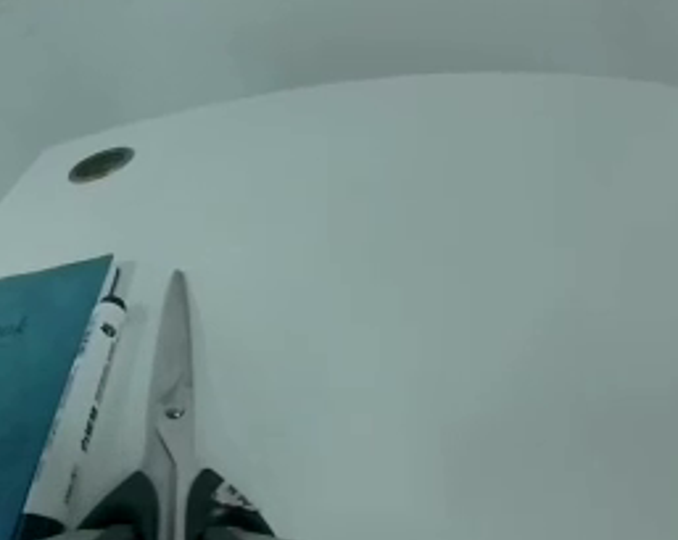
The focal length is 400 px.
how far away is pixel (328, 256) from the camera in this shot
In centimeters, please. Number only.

21.4

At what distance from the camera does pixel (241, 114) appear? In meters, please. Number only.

0.394

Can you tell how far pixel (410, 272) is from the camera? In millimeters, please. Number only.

205

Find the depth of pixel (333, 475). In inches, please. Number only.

5.0

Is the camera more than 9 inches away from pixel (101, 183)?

yes

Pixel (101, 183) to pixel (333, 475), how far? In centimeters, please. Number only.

30.4

